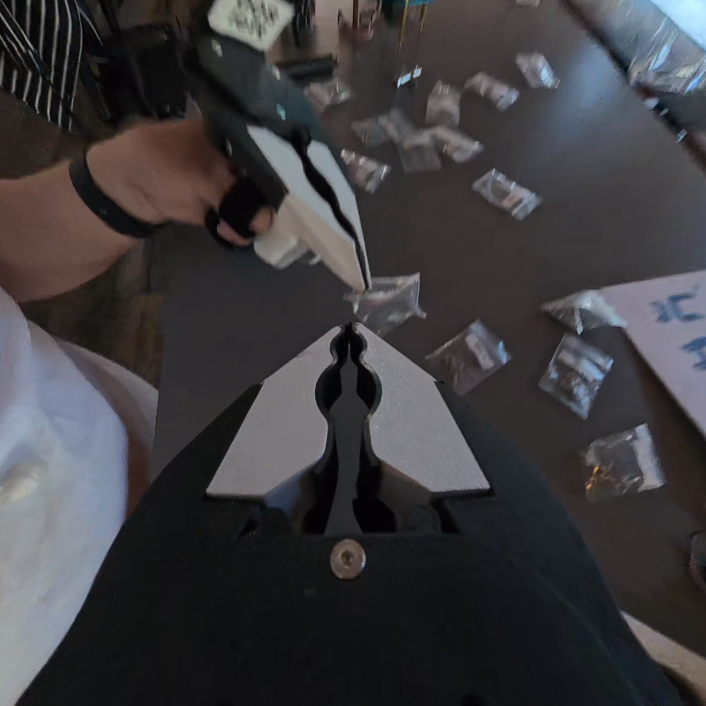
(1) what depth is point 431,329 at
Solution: About 24.4 centimeters from the camera.
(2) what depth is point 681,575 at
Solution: About 18.6 centimeters from the camera.
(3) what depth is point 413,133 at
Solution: About 33.6 centimeters from the camera.
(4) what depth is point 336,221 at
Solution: About 18.1 centimeters from the camera.
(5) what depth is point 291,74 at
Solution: About 35.9 centimeters from the camera.
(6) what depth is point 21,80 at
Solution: About 112.2 centimeters from the camera.
